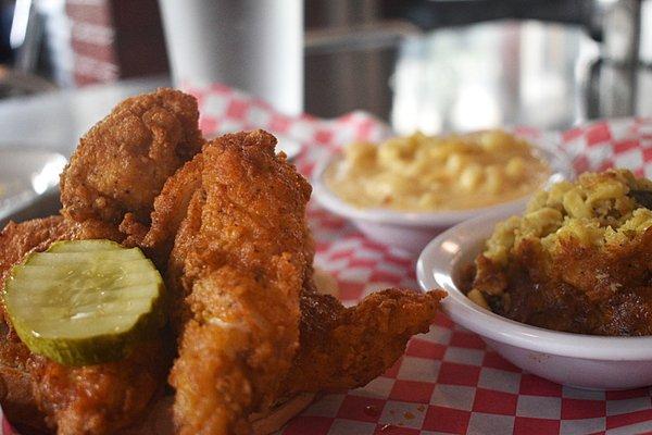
### is the fried chicken tender seen at (355, 337) thinner than 2 centimetres across
nope

### So how long's the bowl of side dish seen at (434, 181)? Roughly is fine.
approximately 12 centimetres

### Estimate the physical length of the white ceramic bowl seen at (421, 222) from the picture. Roughly is fine.
approximately 12 centimetres

### Which sits in front relative to the camera, the fried chicken tender seen at (355, 337) or the bowl of side dish seen at (434, 181)?
the fried chicken tender

